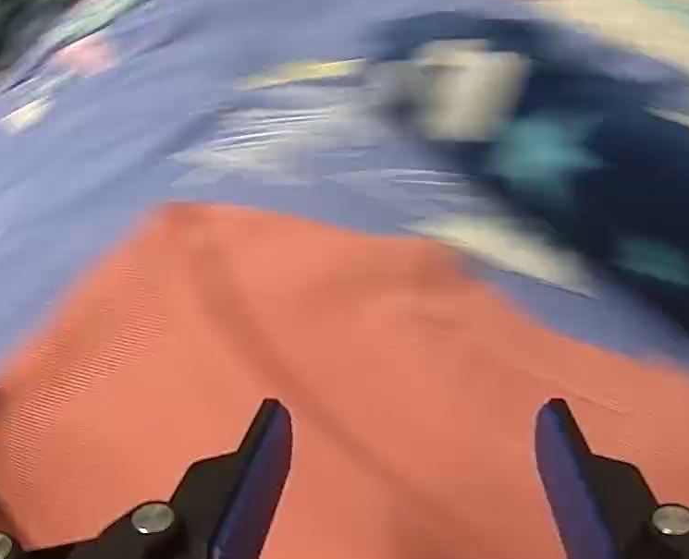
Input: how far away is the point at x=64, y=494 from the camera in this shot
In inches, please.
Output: 7.4 inches
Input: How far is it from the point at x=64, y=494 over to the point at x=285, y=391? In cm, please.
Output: 9.8 centimeters
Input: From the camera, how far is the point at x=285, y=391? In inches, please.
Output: 8.5 inches
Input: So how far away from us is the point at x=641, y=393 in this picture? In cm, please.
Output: 20.5 centimeters
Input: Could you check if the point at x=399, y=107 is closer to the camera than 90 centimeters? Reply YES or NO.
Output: YES
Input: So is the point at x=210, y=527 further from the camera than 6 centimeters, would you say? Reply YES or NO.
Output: YES
